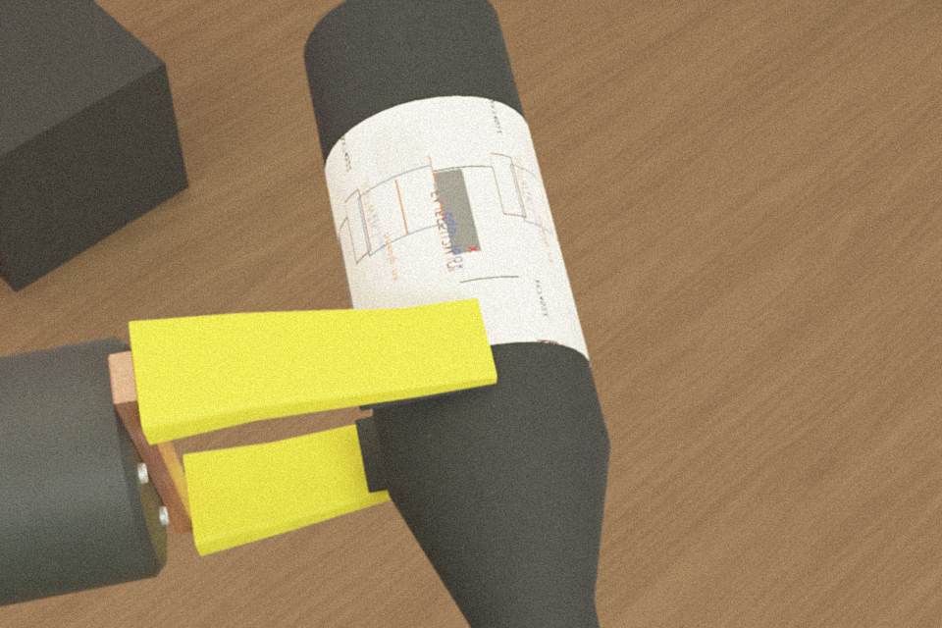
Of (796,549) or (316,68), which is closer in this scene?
(316,68)

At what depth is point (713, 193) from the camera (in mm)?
2047

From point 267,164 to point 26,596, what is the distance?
1.710 metres

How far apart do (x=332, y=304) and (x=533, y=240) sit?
1525 mm

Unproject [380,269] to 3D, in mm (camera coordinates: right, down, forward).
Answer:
(-24, -12, 405)

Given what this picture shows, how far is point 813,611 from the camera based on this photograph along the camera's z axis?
5.489 feet

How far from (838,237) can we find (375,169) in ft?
5.476

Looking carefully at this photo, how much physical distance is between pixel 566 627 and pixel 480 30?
0.171 m

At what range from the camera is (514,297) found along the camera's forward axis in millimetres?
394

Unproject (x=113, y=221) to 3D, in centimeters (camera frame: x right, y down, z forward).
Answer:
(-45.9, -11.9, 196.7)

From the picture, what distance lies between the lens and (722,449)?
1.799 m

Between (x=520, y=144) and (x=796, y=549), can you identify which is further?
(x=796, y=549)

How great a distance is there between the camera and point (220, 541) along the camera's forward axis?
436 mm

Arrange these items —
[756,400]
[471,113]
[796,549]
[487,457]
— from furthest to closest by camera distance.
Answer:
[756,400] → [796,549] → [471,113] → [487,457]

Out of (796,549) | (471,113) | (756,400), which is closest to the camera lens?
(471,113)

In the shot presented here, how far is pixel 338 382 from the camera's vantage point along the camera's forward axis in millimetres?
366

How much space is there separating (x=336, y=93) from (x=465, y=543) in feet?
0.443

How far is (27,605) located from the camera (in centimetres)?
166.1

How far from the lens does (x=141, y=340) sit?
1.184ft

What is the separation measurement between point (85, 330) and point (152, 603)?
1.288 ft

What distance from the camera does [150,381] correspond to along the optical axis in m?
0.356

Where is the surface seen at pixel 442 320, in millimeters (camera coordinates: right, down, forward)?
(-7, 2, 380)
